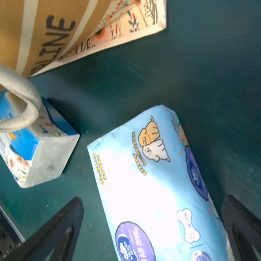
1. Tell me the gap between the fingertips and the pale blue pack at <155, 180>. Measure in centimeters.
~3.1 centimetres
